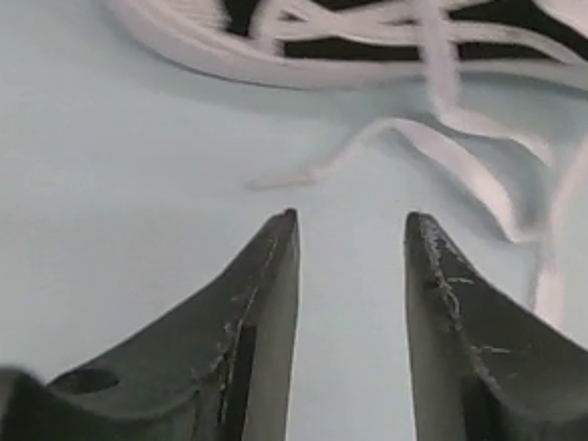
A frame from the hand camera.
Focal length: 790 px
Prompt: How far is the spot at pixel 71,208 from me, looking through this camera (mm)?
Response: Roughly 279 mm.

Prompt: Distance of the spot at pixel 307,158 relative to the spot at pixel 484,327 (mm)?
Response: Roughly 187 mm.

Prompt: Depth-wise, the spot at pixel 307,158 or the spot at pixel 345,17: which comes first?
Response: The spot at pixel 345,17.

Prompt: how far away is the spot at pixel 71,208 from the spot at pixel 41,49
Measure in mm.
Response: Roughly 58 mm.

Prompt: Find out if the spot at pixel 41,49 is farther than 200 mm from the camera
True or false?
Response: True.

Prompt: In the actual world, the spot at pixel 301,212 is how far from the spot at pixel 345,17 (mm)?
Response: Roughly 75 mm.

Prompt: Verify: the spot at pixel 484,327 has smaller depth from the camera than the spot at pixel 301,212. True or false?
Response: True.

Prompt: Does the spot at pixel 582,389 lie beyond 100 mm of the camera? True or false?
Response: False.

